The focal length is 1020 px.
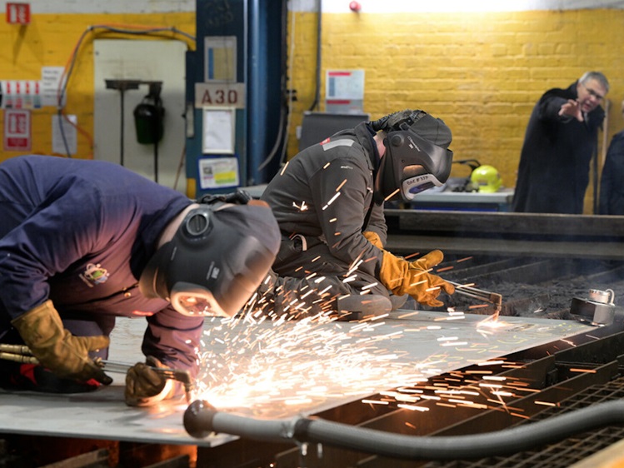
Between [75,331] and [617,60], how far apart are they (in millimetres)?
7767

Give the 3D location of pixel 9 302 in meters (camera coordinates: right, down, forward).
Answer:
(-0.70, 0.16, 2.37)

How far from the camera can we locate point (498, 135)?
978 centimetres

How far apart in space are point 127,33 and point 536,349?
8.02m

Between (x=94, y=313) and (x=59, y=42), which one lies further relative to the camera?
(x=59, y=42)

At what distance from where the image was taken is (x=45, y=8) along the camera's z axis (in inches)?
431

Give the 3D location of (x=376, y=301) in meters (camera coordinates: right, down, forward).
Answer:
(0.26, 0.27, 4.07)

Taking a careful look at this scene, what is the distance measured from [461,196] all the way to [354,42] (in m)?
2.28

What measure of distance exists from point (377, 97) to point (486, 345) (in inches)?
267

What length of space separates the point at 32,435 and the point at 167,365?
1.37 feet

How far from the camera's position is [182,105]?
10.5m

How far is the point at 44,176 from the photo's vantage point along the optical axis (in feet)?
8.57

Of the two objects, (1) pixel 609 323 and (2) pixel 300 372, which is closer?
(2) pixel 300 372

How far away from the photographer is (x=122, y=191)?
2468 millimetres

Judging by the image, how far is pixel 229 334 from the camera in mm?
3682

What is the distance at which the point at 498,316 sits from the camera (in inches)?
165

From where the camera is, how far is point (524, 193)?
8.12 meters

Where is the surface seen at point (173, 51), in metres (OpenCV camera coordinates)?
(-1.42, -1.88, 10.51)

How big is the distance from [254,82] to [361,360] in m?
6.52

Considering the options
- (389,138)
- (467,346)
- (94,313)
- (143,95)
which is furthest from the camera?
(143,95)

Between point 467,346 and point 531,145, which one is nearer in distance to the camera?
point 467,346

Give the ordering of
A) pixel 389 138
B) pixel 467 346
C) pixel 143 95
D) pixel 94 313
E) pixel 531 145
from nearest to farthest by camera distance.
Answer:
1. pixel 94 313
2. pixel 467 346
3. pixel 389 138
4. pixel 531 145
5. pixel 143 95

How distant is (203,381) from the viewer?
2835mm
